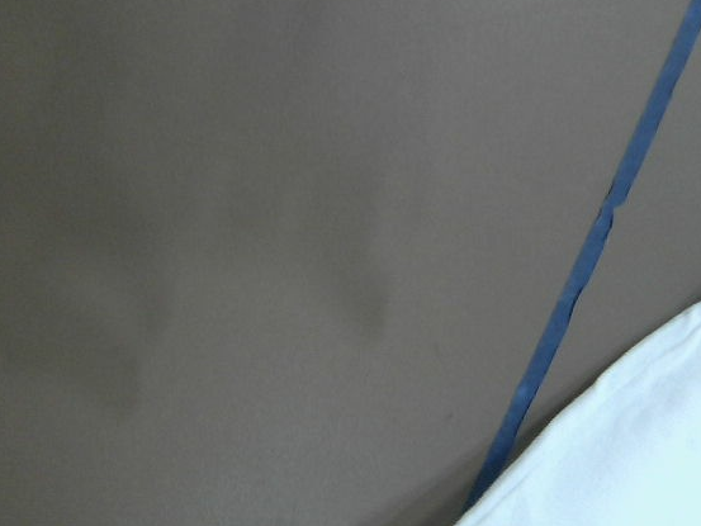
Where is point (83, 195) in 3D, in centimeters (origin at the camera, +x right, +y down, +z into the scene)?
(-7.7, -1.9, 17.1)

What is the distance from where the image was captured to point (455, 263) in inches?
8.31

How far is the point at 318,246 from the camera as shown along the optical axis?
194mm

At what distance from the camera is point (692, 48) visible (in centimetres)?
22.6

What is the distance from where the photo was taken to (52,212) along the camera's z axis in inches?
6.66

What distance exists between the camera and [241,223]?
0.608 ft

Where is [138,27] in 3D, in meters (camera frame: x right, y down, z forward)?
(-0.060, -0.067, 0.168)

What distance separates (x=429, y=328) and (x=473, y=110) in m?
0.078

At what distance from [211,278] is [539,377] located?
0.133 m

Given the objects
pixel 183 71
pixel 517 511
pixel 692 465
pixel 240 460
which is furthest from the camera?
pixel 692 465

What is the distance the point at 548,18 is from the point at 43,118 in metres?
0.167

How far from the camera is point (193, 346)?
0.615 feet

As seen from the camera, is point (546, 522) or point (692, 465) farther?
point (692, 465)

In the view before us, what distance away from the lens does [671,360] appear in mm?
246

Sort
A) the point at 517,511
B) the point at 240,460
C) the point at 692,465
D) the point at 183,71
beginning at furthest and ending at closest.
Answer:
the point at 692,465, the point at 517,511, the point at 240,460, the point at 183,71

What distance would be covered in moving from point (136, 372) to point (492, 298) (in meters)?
0.125

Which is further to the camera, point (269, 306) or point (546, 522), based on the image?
point (546, 522)

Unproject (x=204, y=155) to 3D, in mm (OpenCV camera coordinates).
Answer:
(-44, -33, 179)

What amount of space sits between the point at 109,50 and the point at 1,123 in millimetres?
35

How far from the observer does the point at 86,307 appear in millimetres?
176

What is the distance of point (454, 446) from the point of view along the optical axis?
0.224 meters

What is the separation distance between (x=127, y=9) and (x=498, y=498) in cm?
21.2
